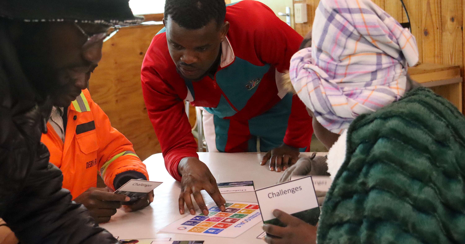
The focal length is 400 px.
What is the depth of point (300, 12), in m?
3.805
